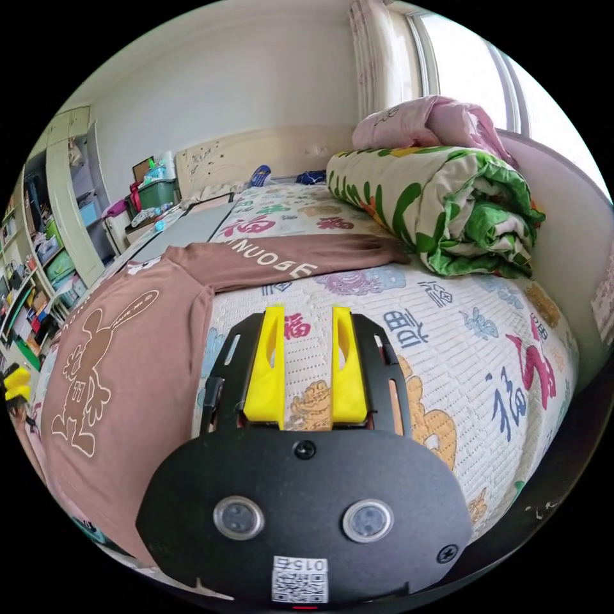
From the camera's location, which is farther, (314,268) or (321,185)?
(321,185)

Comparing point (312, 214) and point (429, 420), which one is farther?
point (312, 214)

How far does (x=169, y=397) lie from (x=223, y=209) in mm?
1291

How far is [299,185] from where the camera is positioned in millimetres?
1540

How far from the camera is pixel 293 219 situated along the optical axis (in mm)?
744

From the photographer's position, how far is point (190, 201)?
146.6cm

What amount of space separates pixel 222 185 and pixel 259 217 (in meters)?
1.61

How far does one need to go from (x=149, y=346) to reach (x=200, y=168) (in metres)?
2.55

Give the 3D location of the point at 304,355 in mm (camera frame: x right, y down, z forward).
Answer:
(-6, 69, 275)

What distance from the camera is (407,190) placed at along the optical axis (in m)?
0.39

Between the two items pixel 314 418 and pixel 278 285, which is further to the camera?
pixel 278 285

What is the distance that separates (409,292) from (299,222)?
1.809 feet

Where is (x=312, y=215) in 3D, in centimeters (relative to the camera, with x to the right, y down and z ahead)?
(2.2, -45.5, 78.2)

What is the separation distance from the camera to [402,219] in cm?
43.5

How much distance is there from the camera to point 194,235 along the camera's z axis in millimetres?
740

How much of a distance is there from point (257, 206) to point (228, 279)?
0.85 m

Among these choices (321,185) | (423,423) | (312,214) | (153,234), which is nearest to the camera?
(423,423)

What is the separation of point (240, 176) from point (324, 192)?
133.3 centimetres

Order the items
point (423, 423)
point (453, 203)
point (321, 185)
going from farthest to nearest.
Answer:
1. point (321, 185)
2. point (453, 203)
3. point (423, 423)

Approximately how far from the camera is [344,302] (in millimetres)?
352

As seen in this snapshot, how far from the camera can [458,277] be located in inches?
16.25

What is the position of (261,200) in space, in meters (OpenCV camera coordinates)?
(-0.336, -0.800, 1.133)

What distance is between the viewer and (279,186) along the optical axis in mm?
1560
